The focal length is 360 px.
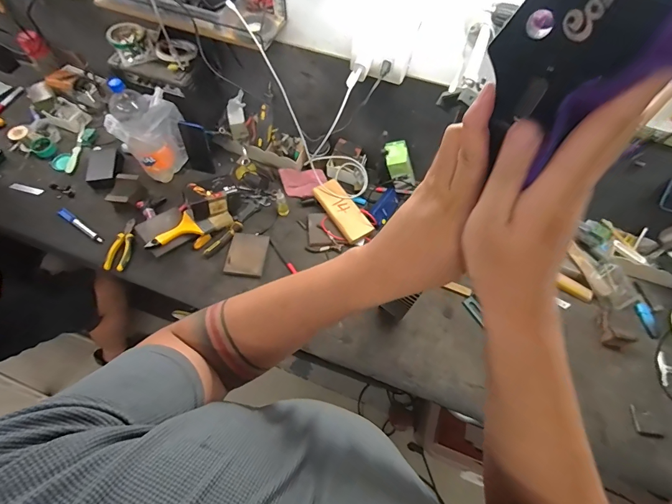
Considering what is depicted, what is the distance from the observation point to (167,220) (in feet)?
3.262

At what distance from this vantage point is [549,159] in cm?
22.6

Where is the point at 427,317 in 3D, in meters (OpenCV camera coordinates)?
(0.234, 0.166, 0.925)

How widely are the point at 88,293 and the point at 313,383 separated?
94.7cm

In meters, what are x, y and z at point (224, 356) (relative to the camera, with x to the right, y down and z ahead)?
(-0.119, 0.111, 0.387)

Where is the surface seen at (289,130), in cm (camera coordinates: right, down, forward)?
(-14.2, -36.6, 109.7)

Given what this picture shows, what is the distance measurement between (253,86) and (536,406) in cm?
107.7

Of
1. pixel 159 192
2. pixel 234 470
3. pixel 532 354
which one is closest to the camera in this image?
pixel 234 470

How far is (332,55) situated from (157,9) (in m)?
0.403

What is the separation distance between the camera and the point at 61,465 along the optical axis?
0.214m

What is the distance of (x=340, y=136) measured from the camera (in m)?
1.045

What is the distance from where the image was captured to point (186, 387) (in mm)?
331

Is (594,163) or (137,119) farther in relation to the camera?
(137,119)

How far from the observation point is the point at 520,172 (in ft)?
0.775

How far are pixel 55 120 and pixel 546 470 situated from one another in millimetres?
1580

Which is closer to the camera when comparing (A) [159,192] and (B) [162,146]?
(B) [162,146]

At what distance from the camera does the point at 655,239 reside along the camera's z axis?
951 millimetres

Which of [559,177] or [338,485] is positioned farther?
[338,485]

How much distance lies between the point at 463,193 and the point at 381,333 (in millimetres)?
662

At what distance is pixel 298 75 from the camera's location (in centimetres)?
96.7

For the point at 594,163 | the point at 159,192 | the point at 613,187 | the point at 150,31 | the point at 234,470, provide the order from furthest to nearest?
the point at 159,192 > the point at 150,31 > the point at 613,187 > the point at 234,470 > the point at 594,163

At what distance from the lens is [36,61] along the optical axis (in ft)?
4.158

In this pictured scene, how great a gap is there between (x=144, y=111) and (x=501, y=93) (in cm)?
97.8
